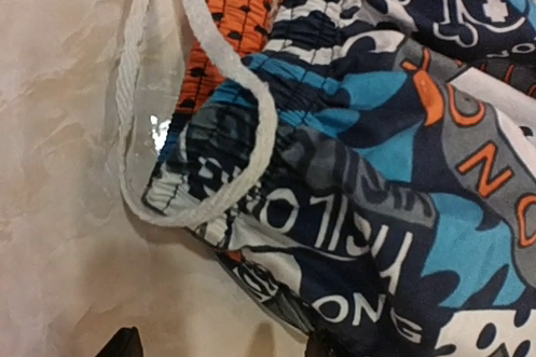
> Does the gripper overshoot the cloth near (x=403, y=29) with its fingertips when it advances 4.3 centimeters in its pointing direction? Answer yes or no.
No.
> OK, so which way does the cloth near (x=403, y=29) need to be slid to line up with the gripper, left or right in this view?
left
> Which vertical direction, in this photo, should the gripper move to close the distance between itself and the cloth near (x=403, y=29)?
up
